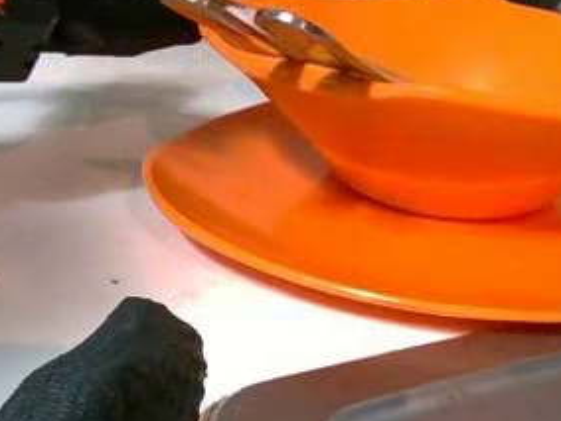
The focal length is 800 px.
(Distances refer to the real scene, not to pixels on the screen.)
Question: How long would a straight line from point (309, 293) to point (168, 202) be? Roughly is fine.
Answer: Close to 57 mm.

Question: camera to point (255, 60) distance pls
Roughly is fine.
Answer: That's 259 mm.

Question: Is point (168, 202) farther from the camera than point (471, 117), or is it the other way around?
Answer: I think point (168, 202).

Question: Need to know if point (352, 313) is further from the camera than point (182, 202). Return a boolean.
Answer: False

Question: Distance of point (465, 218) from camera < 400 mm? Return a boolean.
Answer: True

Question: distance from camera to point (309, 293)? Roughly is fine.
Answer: About 248 mm from the camera.

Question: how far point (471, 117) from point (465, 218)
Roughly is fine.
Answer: It's about 66 mm.

